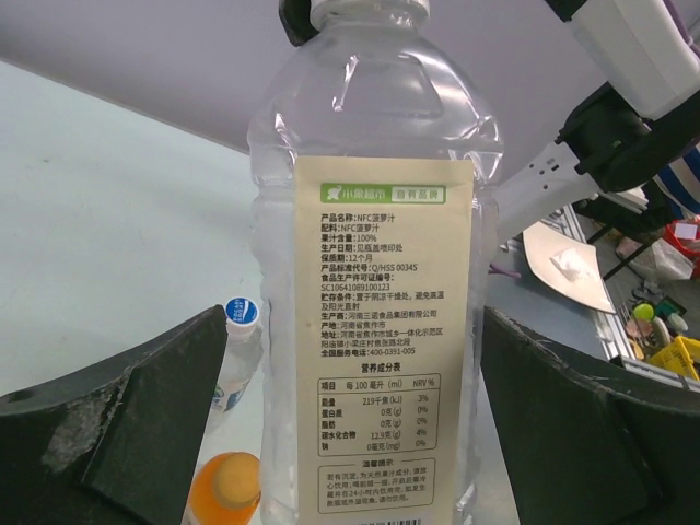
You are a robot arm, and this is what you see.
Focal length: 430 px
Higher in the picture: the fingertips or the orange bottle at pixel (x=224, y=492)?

the fingertips

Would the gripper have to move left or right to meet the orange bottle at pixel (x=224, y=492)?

left

